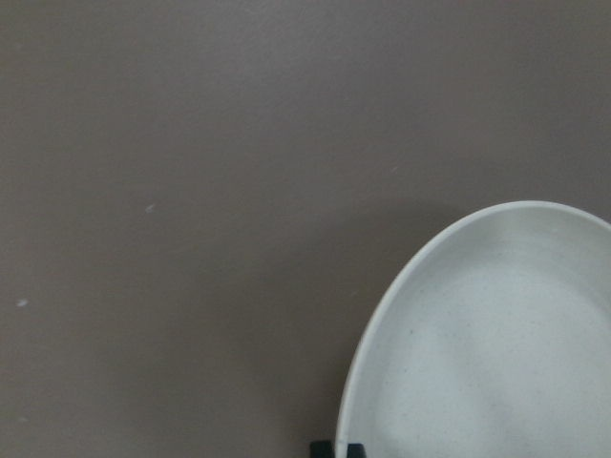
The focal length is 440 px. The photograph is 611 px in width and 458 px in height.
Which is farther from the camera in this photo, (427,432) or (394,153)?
(394,153)

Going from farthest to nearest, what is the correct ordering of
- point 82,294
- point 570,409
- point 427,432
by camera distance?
point 570,409 → point 427,432 → point 82,294

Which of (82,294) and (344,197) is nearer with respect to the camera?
(82,294)

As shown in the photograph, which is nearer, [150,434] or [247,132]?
[150,434]

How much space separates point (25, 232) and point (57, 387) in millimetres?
57

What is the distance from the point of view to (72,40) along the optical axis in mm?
175

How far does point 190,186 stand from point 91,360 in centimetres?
7.5

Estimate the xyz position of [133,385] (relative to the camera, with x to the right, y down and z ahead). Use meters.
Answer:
(-0.064, 0.058, 0.165)

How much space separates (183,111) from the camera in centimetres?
18.5

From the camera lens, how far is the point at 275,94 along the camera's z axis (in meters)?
0.198

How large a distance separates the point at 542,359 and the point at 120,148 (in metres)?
0.210

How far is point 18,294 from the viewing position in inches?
6.23

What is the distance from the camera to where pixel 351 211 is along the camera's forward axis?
202mm

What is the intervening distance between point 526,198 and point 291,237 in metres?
0.131

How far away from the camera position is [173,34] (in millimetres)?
188

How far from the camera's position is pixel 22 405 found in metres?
0.154

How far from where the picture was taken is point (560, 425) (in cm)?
20.7

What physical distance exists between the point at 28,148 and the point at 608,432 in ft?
0.935

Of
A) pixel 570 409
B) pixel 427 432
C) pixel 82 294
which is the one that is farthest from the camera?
pixel 570 409

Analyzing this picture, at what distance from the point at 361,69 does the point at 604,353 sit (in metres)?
0.185

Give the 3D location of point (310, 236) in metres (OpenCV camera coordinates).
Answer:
(0.002, 0.002, 0.194)

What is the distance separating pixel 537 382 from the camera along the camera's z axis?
0.207m

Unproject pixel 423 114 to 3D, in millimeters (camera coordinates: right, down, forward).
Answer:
(58, -58, 221)
